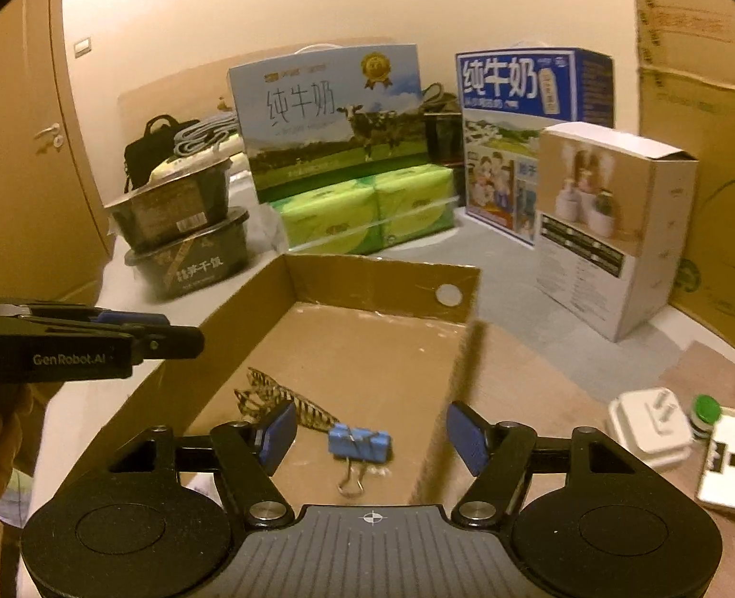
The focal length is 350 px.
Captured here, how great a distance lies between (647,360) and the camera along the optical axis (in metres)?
0.257

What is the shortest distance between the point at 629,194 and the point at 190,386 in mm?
399

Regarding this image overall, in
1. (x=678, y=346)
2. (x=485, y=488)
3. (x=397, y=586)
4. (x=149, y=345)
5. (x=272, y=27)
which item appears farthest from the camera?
(x=272, y=27)

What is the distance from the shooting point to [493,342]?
31.6cm

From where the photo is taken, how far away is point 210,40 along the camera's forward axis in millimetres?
1146

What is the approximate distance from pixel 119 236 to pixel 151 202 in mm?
682

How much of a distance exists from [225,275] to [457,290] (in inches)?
13.66

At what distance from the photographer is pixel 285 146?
1.442 feet

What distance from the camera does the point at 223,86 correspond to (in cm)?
123.2

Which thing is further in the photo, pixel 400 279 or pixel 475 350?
pixel 400 279

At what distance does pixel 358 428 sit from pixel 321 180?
35.1cm

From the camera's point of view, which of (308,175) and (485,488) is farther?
(308,175)

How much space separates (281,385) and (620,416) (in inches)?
10.88

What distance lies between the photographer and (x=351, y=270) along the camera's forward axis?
35.6 centimetres

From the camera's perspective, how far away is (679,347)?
25.8 cm

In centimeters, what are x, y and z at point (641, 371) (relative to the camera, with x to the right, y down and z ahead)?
(24.8, 6.1, 24.9)

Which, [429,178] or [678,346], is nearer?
[678,346]

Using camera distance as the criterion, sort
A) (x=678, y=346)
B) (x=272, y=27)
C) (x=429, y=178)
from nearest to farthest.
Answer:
(x=678, y=346)
(x=429, y=178)
(x=272, y=27)

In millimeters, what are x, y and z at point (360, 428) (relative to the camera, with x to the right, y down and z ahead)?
(-5, 96, 254)

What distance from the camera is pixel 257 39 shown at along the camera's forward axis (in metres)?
1.231

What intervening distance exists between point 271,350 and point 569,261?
1.019 feet

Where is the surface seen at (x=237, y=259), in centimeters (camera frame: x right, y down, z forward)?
(-19.5, -6.1, 51.2)

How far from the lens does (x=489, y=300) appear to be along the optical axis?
371mm
